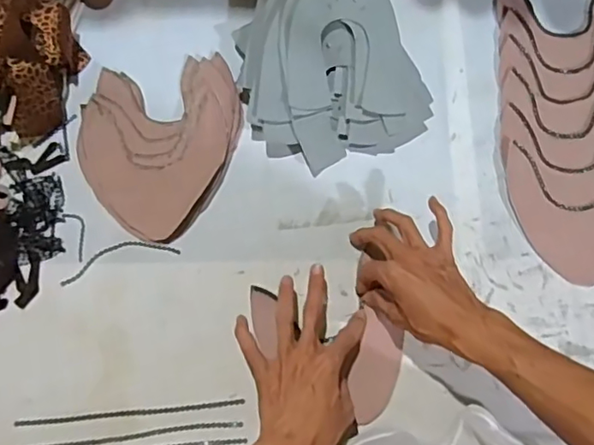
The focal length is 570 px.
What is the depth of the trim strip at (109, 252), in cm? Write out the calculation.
Edge pixels: (60, 283), (179, 249)
Real size ≈ 13.9 cm
Apparent size = √((179 - 60)² + (283 - 249)²) = 124 px
Depth = focal length × real size / apparent size = 570 × 13.9 / 124 = 63.9 cm
